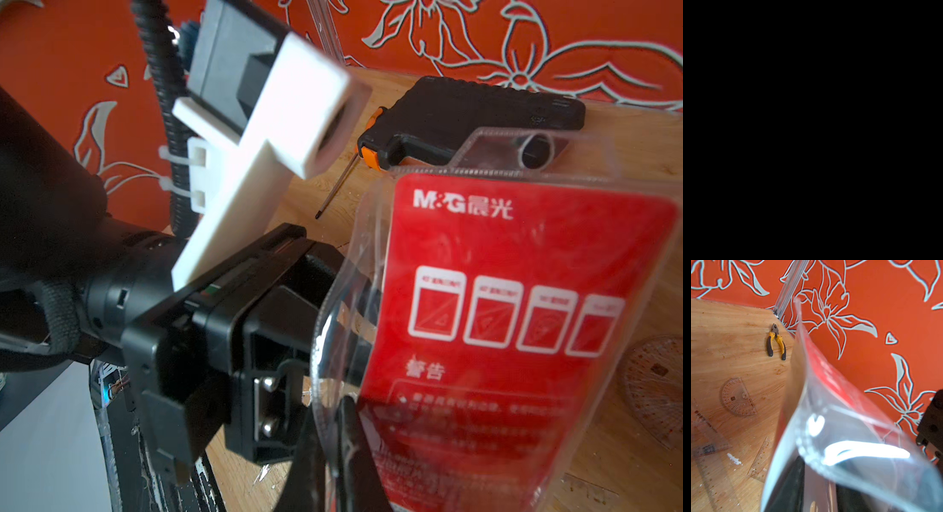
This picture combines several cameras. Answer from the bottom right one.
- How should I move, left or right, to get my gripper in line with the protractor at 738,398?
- My answer: left.
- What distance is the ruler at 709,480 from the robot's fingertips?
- Close to 22 cm.
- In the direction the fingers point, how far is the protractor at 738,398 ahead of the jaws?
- 20 cm forward.
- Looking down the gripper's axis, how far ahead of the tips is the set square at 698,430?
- About 12 cm.
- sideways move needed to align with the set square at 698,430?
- Should be 21 cm left.
